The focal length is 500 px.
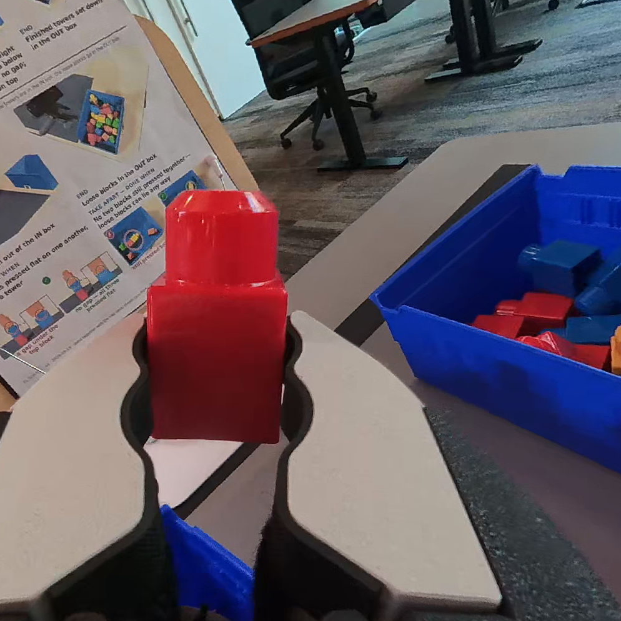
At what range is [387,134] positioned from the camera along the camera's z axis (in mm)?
3110

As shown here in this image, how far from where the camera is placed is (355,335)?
0.58m

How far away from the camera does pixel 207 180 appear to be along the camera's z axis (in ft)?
1.59

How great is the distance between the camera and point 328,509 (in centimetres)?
7.3

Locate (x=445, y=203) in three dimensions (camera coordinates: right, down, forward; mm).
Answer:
(166, -136, 744)

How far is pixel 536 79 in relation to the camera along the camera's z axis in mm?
2881

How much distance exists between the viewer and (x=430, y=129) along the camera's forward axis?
2.90m

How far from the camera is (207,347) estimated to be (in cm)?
11.2

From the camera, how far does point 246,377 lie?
116mm

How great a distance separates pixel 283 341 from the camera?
0.382 ft
